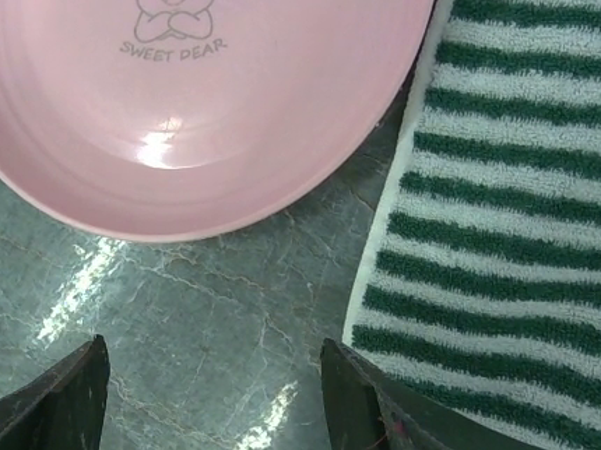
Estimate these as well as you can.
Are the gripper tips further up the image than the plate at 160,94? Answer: no
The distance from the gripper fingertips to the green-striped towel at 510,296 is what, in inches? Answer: 4.5 inches
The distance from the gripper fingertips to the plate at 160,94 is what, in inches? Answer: 5.0 inches
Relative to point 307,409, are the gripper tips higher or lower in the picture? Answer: higher
